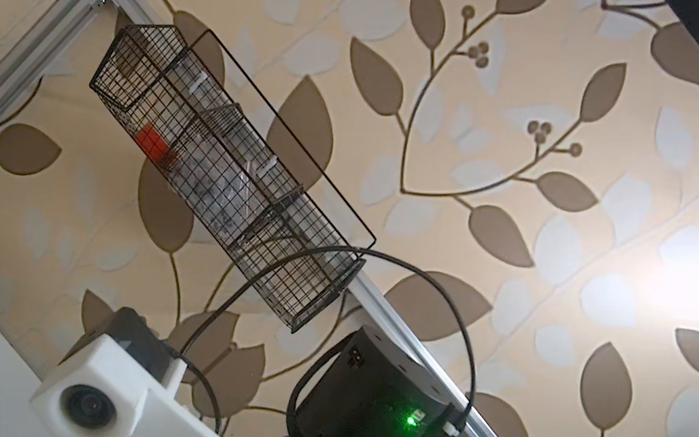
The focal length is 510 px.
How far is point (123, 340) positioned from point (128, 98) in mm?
558

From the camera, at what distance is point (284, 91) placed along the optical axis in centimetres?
72.9

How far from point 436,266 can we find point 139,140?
42.8cm

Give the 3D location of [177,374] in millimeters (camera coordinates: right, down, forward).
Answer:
(-75, 63, 203)

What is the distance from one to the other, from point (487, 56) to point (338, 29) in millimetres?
205

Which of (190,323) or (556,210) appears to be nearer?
(190,323)

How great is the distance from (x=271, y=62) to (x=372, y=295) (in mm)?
335

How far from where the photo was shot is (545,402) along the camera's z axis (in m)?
0.745

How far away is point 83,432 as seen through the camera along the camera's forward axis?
0.172 meters

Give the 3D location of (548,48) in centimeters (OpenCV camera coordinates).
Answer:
(25.7, -20.6, 76.6)

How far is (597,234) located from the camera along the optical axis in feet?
2.500

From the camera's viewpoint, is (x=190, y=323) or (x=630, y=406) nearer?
(x=190, y=323)

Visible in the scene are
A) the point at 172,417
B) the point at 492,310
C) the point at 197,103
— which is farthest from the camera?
the point at 492,310

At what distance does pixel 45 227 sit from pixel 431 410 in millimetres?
662

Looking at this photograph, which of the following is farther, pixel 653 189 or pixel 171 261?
pixel 653 189

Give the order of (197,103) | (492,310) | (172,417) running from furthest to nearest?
(492,310)
(197,103)
(172,417)

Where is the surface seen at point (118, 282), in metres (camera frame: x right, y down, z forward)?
(-0.344, 0.088, 0.701)

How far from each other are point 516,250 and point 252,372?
409 mm

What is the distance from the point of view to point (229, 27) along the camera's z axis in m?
0.726

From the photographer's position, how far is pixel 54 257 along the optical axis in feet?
2.271

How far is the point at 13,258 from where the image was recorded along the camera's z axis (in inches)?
26.95

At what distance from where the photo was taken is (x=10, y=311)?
0.680m

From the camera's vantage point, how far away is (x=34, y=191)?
694mm
